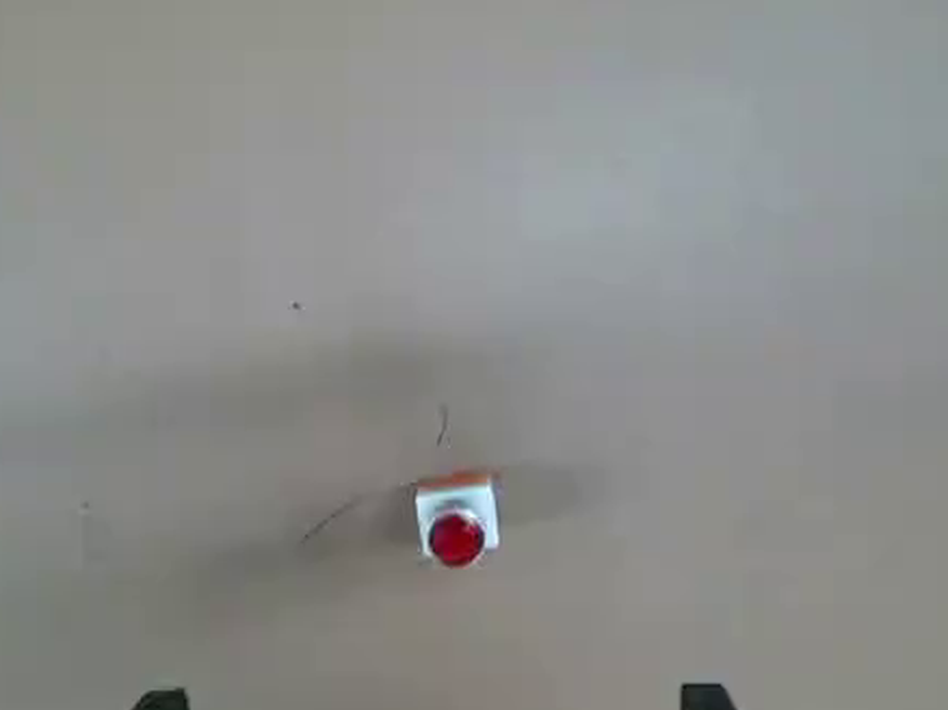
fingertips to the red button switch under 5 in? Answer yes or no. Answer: no
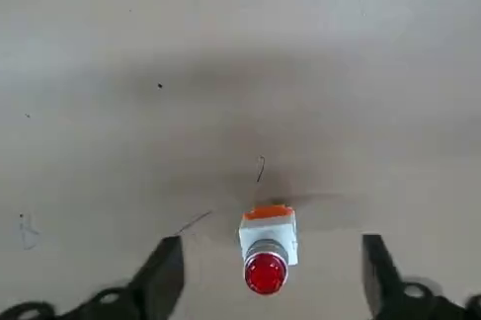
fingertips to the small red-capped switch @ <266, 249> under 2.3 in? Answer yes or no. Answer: no
